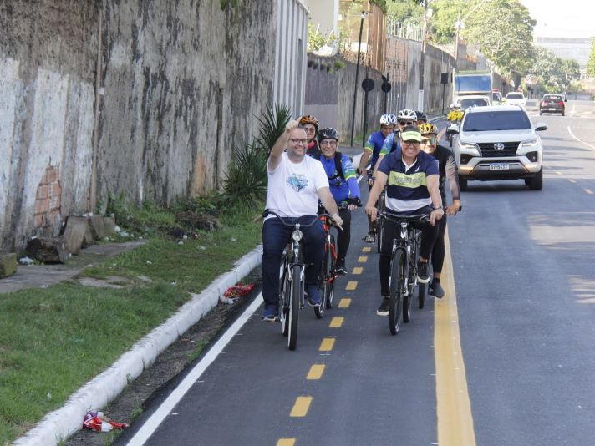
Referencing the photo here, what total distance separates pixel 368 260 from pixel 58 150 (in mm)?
4277

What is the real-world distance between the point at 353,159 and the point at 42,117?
883 inches

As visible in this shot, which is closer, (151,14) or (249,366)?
(249,366)

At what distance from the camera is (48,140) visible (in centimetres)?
1380

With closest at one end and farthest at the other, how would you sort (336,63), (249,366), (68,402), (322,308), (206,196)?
(68,402)
(249,366)
(322,308)
(206,196)
(336,63)

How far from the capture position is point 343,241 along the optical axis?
1287 centimetres

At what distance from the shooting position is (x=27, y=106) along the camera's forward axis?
12967mm

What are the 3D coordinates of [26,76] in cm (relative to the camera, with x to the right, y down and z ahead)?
(-296, -160, 1289)

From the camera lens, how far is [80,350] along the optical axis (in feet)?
28.9

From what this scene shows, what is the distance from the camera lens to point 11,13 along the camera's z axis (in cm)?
1235

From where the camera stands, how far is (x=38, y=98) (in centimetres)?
1330

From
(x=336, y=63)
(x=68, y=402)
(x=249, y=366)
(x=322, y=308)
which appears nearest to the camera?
(x=68, y=402)

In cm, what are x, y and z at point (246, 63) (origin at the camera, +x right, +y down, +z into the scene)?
(-109, -340, 2503)

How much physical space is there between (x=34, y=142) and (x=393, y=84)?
2294 inches

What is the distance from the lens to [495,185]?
28.6 m

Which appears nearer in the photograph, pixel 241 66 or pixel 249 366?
pixel 249 366

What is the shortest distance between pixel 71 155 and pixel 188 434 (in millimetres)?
7960

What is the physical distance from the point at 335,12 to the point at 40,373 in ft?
188

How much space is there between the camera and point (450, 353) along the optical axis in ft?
31.4

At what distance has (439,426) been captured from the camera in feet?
24.1

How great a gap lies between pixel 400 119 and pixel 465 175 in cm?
1318

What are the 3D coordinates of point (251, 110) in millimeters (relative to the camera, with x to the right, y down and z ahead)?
(-1018, -2467, 25877)

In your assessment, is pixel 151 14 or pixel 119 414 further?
pixel 151 14
